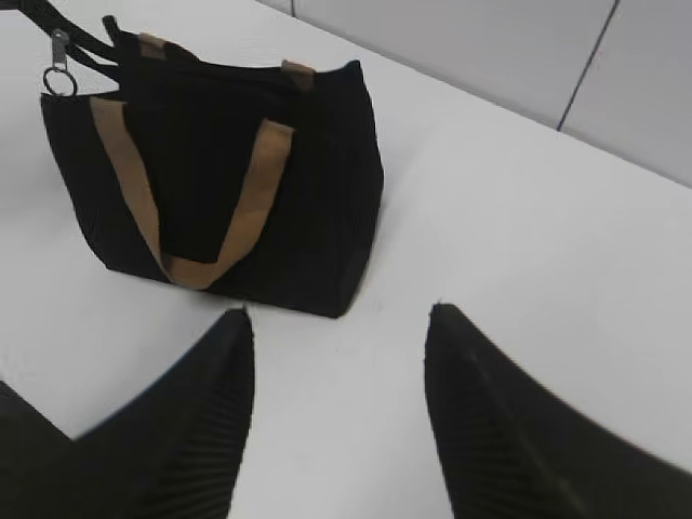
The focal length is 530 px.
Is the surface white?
Yes, the surface is white.

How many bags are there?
One bag

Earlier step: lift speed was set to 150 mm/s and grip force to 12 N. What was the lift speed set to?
150 mm/s

How much farther from the viewer is the spot at 631,148 than the bag @ 215,163? (Unit: millimetres) Roughly is fine.
~201 mm.

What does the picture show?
A black bag with tan straps lies on a white surface, with dark gripper fingers at the bottom of the view.

Could you estimate how far the spot at 101,143 is from the camera? (Unit: millimetres) Roughly is fine.
~409 mm.

